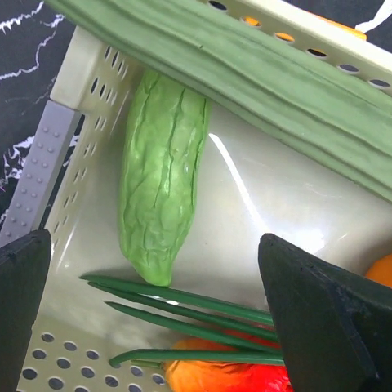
Counting only the direction the gripper points, the bumpy green gourd @ (160, 188) is ahead of the jaw tips by 1.4 inches.
With respect to the gripper tips, the lateral displacement of the long ridged gourd @ (324, 122) is 2.6 inches right.
To be level with the long ridged gourd @ (324, 122), the gripper must still advance 1.0 inches.
